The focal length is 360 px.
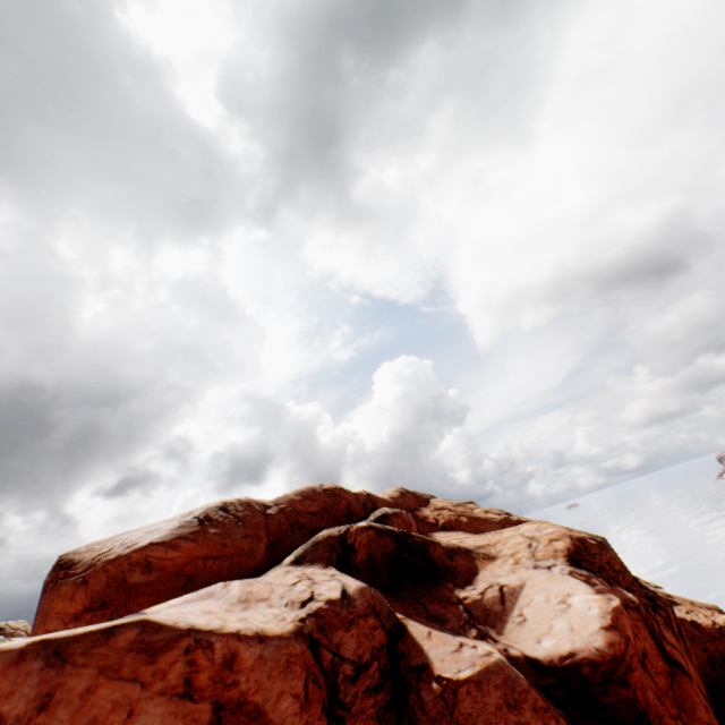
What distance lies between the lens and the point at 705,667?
20344 mm

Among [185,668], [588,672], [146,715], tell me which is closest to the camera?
[146,715]

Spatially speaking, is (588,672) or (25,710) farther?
(588,672)

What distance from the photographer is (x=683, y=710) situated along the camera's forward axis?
14.5 meters

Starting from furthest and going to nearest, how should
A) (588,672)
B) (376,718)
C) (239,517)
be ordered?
(239,517), (588,672), (376,718)

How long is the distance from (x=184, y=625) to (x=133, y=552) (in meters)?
10.8

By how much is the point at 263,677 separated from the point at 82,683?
15.8 ft

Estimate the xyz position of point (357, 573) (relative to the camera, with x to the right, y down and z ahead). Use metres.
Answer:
(-0.28, 11.64, 19.97)

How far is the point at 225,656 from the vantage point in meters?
11.2

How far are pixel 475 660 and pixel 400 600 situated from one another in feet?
18.2

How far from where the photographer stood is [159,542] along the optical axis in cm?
2025

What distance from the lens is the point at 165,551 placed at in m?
19.8

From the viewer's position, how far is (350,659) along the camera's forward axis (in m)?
13.8

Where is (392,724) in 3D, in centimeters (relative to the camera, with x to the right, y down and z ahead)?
(106, 1283, 1285)

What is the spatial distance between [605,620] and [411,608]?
8.16m

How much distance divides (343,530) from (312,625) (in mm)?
7398

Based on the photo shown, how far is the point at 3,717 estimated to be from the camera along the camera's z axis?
8.13 m

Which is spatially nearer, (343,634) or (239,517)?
(343,634)

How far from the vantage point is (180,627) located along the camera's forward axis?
1143 centimetres

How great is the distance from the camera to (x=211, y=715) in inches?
411

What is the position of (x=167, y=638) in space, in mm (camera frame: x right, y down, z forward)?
(-6010, 8483, 11148)

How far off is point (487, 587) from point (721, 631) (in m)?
16.7

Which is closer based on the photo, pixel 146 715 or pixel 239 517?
pixel 146 715
